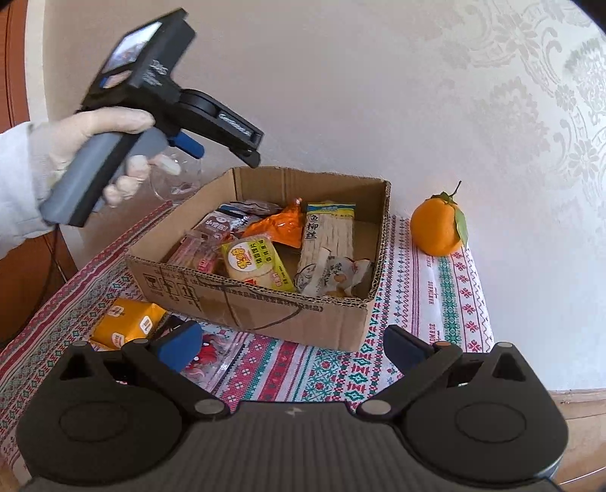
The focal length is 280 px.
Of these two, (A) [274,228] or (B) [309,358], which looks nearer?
(B) [309,358]

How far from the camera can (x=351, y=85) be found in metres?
0.350

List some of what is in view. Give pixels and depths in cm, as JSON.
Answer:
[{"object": "flat packet", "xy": [212, 356], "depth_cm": 22.9}, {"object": "long noodle packet", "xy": [327, 238], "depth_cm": 33.8}, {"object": "round cracker packet", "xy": [257, 265], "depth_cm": 28.6}, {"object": "cardboard box", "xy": [265, 303], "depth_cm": 22.2}, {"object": "crinkled packet", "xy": [284, 223], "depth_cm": 36.6}, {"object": "worktop", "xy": [435, 303], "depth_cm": 29.1}]

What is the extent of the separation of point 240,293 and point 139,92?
0.169 meters

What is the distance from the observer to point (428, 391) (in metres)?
0.063

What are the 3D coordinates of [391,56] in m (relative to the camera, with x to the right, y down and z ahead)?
(0.139, -0.287, 0.304)

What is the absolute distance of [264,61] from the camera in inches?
14.20

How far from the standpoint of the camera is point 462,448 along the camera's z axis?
0.122 ft

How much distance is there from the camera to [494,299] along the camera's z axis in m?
0.462

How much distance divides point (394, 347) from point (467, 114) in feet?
1.254

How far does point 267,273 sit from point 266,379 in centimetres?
10.5

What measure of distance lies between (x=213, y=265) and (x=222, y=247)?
22 mm

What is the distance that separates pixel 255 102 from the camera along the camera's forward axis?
407mm

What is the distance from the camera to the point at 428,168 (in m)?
0.384

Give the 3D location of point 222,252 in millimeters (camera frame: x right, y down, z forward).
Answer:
(-79, -7, 310)

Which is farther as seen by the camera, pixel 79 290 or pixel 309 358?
pixel 79 290

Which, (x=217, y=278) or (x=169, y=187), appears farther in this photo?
(x=169, y=187)

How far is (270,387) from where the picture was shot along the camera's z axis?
22.0 centimetres
